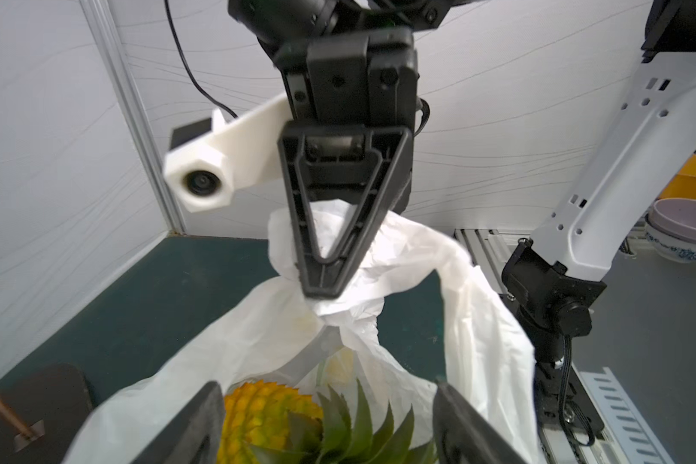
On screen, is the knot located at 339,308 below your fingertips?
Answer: no
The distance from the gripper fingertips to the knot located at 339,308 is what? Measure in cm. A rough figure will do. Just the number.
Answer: 3
